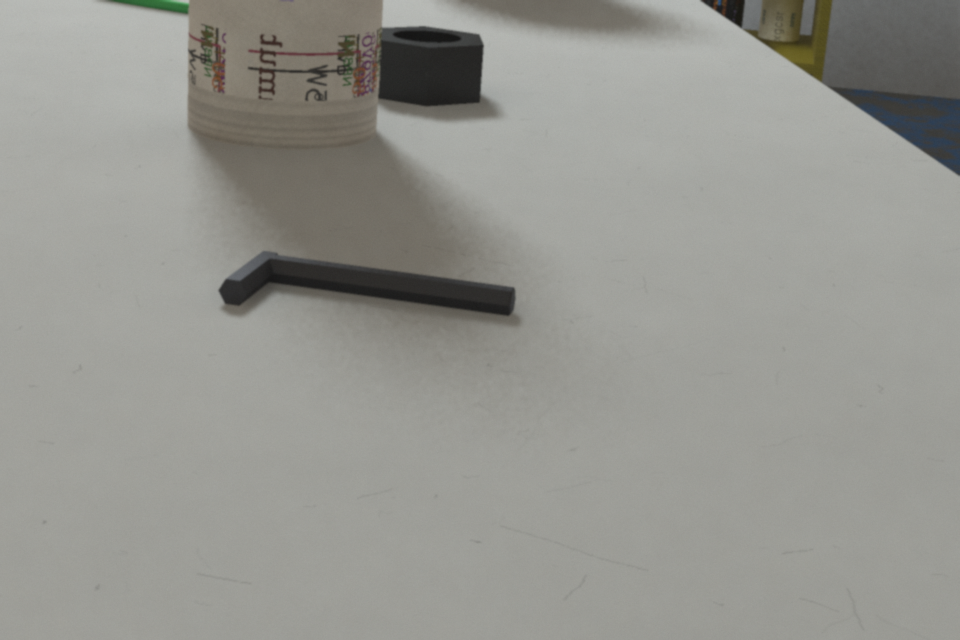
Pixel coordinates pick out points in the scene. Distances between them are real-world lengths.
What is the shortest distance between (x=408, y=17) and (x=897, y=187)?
30.8 centimetres

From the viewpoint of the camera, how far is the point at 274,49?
1.713 ft

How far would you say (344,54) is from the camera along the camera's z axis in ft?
1.740

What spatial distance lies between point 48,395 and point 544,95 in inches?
13.29

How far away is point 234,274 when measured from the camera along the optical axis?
392 mm

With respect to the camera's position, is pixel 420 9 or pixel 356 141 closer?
pixel 356 141

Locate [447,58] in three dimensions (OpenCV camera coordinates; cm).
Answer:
(-1.1, -9.0, 60.5)

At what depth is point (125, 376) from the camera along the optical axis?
1.130 feet

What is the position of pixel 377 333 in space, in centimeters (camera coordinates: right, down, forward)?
(-2.2, 0.3, 37.9)

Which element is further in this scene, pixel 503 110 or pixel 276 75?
pixel 503 110

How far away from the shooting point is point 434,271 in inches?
16.71

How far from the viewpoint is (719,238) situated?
0.470 meters

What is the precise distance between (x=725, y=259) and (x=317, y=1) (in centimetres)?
15.2

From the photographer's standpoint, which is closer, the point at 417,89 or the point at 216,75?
the point at 216,75

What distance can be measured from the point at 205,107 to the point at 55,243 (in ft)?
0.403

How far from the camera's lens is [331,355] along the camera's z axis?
1.193ft

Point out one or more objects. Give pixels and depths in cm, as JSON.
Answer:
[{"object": "hex key", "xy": [365, 284], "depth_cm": 40.0}]

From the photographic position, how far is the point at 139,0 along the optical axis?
762mm
